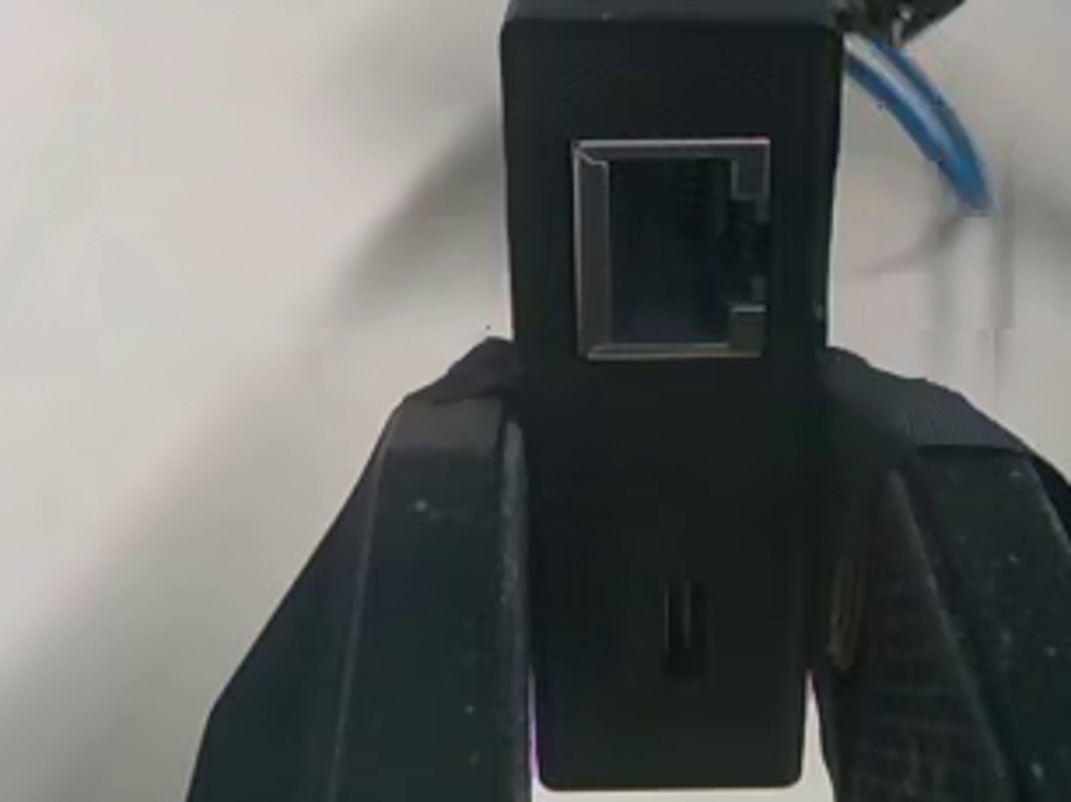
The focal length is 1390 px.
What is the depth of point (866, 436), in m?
0.082
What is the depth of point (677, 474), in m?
0.090
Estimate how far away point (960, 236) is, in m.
0.408
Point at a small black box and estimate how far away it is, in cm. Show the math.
Pixel: (666, 43)
Endpoints: (516, 334), (824, 334)
Apparent span = 824 - 516 = 308 px
Real span ≈ 1.9 cm
Depth = focal length * real span / apparent span = 1390 * 1.9 / 308 = 8.6 cm
